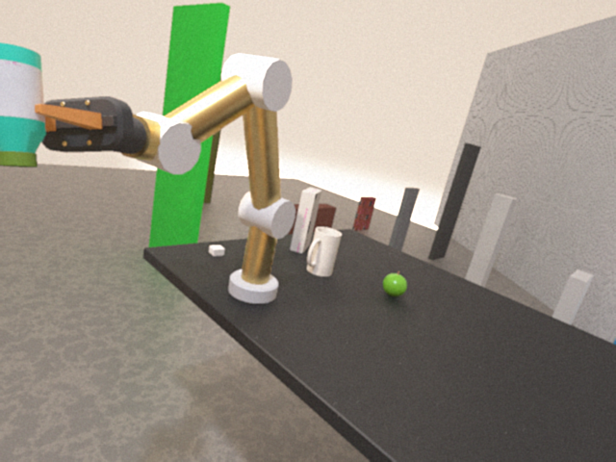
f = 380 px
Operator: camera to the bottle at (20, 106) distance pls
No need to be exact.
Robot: approx. 0.35 meters
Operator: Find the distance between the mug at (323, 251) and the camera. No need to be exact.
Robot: approx. 0.98 meters
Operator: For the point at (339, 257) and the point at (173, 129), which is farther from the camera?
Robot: the point at (339, 257)
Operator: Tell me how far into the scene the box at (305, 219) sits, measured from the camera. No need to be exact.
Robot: approx. 1.11 meters
